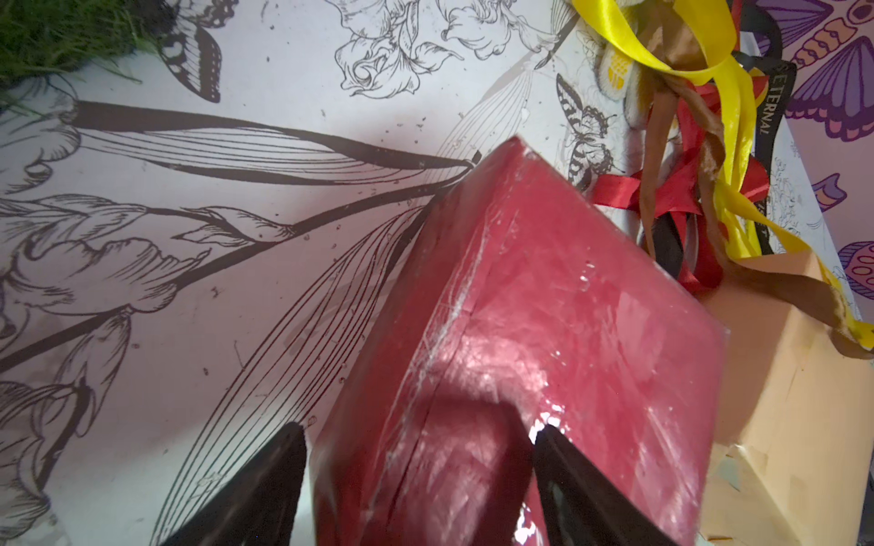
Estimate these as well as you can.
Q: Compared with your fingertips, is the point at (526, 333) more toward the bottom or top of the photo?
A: top
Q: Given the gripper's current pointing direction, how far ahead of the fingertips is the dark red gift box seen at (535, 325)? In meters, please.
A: about 0.018 meters
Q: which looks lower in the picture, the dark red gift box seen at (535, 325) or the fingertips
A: the fingertips
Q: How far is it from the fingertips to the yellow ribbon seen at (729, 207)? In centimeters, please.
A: about 33.8 centimeters
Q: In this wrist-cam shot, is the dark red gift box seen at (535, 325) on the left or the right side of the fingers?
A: right
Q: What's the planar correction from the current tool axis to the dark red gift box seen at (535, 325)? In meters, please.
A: 0.036 meters right, 0.028 meters up
